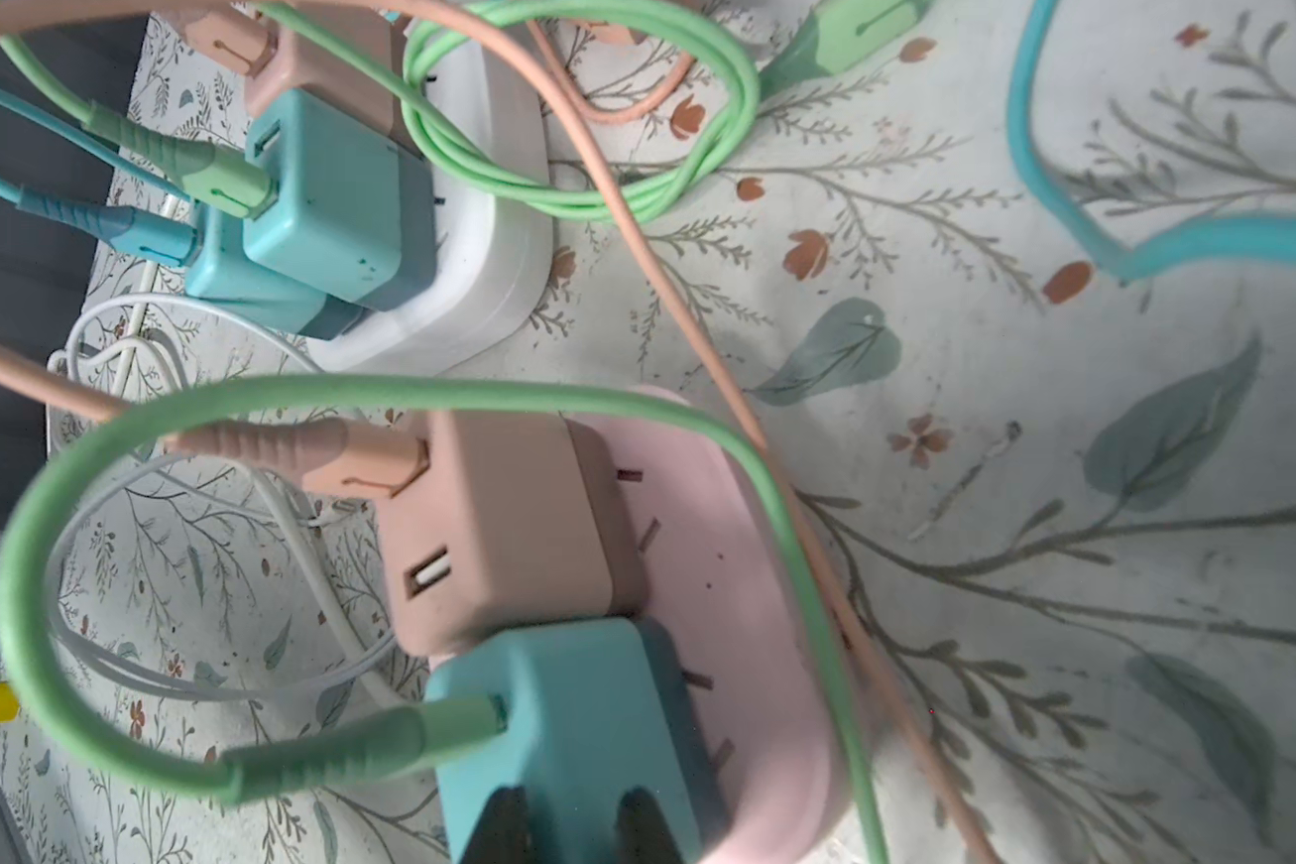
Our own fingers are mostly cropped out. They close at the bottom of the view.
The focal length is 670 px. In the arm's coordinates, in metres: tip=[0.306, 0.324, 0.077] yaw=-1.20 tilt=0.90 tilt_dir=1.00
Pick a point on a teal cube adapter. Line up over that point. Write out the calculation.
Teal cube adapter: at (576, 730)
Going straight down, the gripper lands at: (569, 825)
Error right in the image ≈ 0.001 m
Error up in the image ≈ 0.011 m
Image right, in the arm's axes = (cos(yaw), sin(yaw)) = (cos(-1.20), sin(-1.20)) = (0.362, -0.932)
Image up, in the arm's axes = (-sin(yaw), cos(yaw)) = (0.932, 0.362)
Move = error right * image right + error up * image up = 0.001 * (0.362, -0.932) + 0.011 * (0.932, 0.362) = (0.011, 0.003) m
New position = tip + move = (0.306, 0.324) + (0.011, 0.003) = (0.317, 0.327) m
Length of the move = sqrt(0.011^2 + 0.003^2) = 0.011 m
Already lined up (within 0.02 m)? 0.011 < 0.02, so yes
